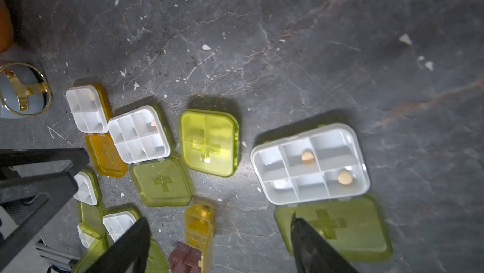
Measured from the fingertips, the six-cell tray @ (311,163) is 110 millimetres away.
